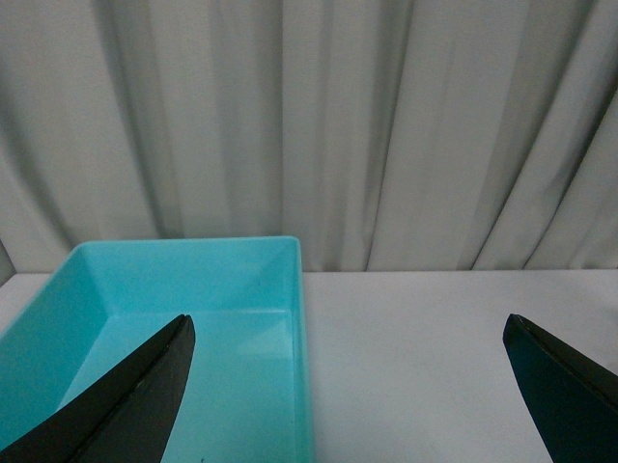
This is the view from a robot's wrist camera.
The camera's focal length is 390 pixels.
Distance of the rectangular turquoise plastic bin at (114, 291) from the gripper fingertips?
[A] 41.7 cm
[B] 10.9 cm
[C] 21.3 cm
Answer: A
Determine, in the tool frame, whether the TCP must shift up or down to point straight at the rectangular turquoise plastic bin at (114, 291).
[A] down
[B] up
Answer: A
